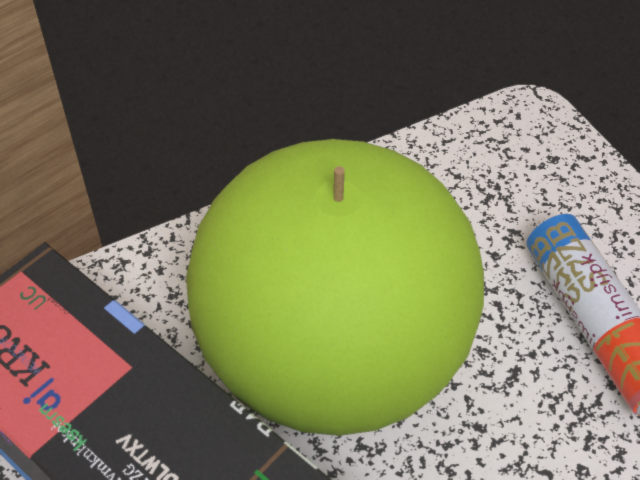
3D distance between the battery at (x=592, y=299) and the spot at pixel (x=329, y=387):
9.9 cm
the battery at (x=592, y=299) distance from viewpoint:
28.8 cm
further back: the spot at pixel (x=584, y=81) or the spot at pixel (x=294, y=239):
the spot at pixel (x=584, y=81)
